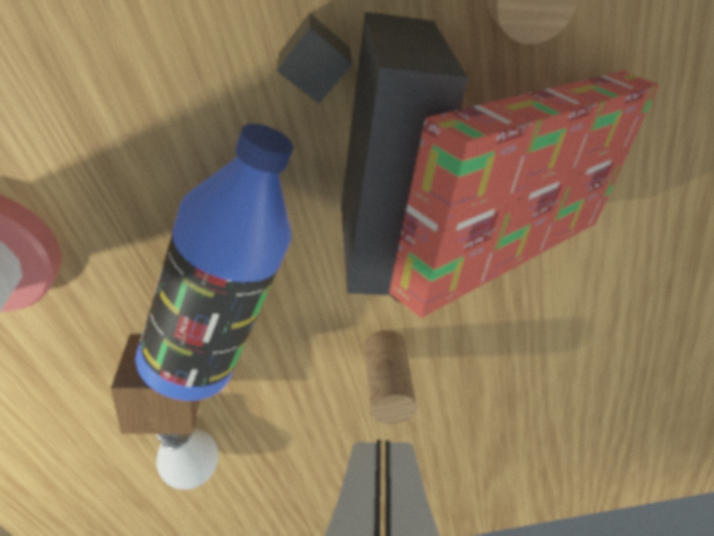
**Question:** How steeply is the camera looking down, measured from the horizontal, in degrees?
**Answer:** Roughly 51 degrees

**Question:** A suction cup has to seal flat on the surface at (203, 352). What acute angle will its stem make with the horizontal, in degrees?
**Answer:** Roughly 82 degrees

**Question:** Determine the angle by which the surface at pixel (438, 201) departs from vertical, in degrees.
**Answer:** Roughly 36 degrees

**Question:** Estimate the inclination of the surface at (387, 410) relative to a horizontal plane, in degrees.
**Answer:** Roughly 0 degrees

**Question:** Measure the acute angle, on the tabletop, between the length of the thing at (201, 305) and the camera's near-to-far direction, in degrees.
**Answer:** Roughly 28 degrees

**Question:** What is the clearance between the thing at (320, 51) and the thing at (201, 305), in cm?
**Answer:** Roughly 3 centimetres

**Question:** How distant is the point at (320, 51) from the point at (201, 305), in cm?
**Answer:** Roughly 16 centimetres

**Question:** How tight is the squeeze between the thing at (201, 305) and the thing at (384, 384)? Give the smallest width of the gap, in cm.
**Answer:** Roughly 10 centimetres

